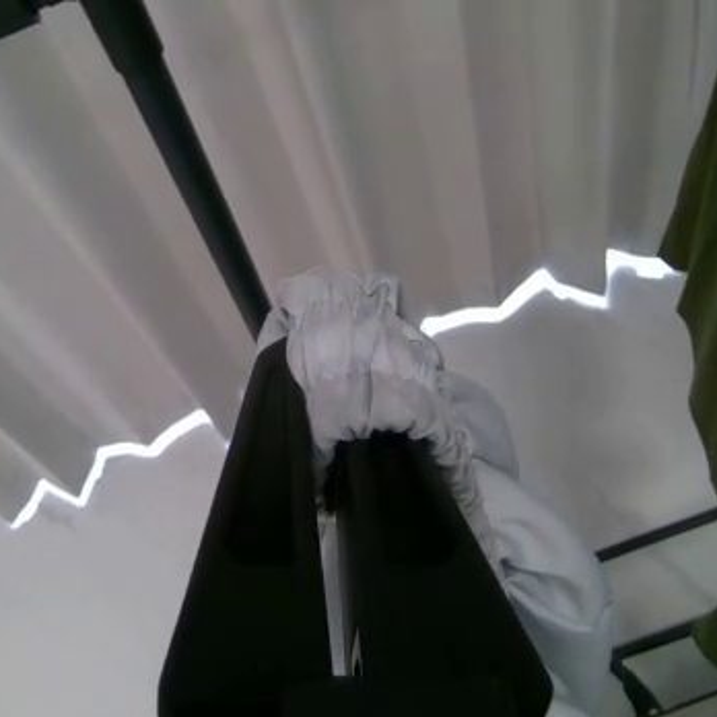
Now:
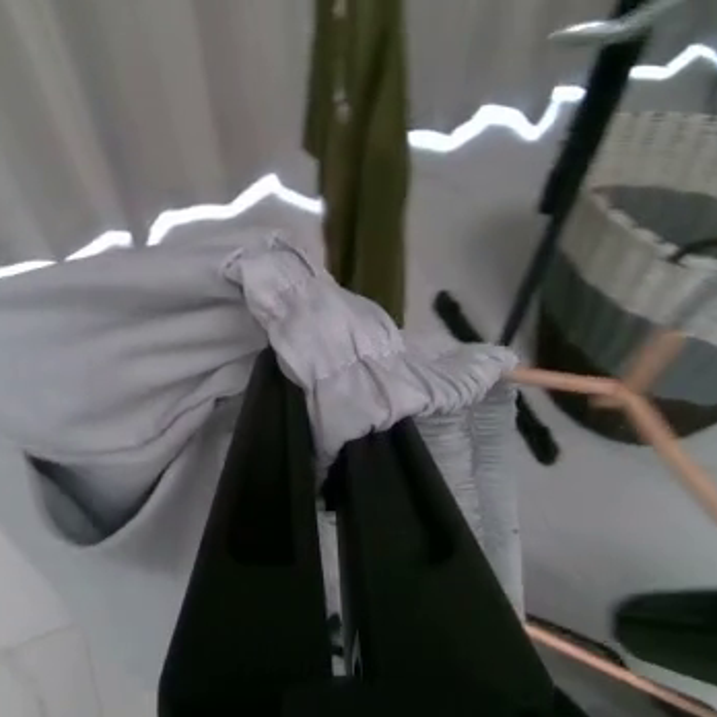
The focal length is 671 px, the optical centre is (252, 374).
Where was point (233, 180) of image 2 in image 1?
[503, 281]
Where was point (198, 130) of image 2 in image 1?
[469, 234]
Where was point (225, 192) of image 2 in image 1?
[494, 294]
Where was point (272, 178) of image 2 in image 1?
[544, 273]
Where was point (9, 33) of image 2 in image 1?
[284, 169]
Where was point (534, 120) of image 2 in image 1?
out of view
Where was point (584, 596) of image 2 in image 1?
out of view
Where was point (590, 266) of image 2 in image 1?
out of view
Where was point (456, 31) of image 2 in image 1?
out of view
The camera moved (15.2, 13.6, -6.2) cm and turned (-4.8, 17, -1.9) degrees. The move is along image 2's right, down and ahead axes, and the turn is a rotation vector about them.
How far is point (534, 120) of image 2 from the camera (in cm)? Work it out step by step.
In image 1: out of view, so can't triangulate
Depth ≈ 172.0 cm
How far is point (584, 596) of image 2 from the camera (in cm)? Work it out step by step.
In image 1: out of view, so can't triangulate
Depth ≈ 111.5 cm
